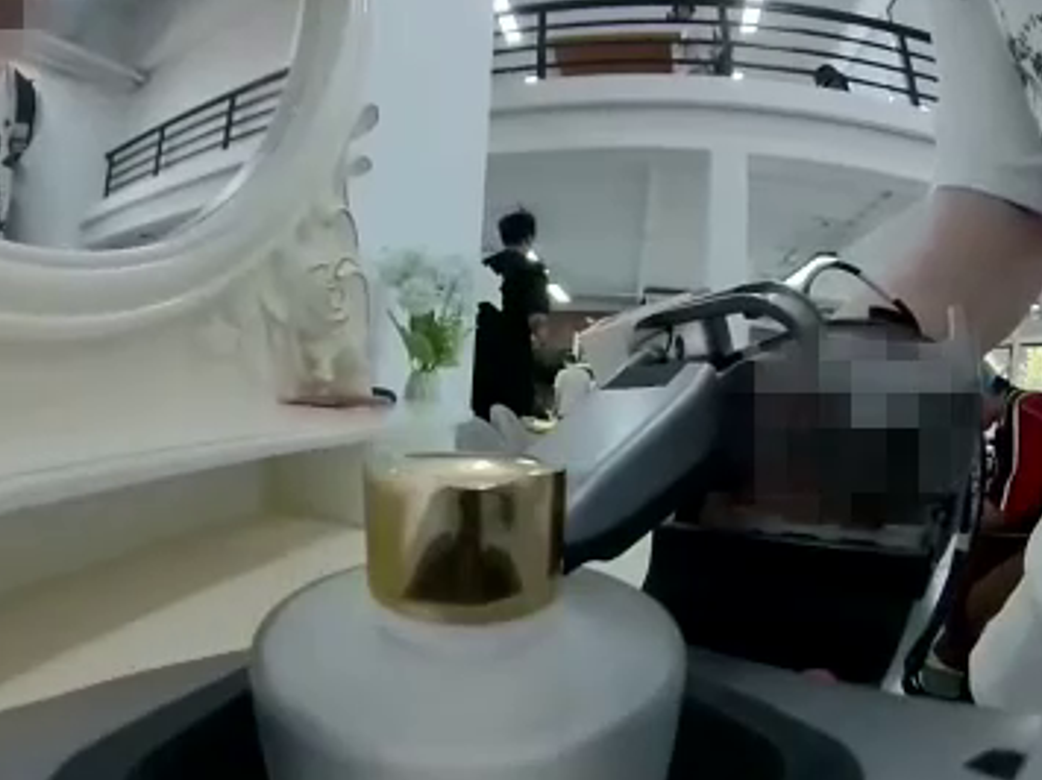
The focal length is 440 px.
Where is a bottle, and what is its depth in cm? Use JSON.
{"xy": [468, 714], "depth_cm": 6.7}
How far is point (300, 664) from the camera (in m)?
0.08
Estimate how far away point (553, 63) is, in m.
2.59
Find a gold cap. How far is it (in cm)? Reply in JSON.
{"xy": [459, 529], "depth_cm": 7.8}
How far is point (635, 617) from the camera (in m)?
0.09
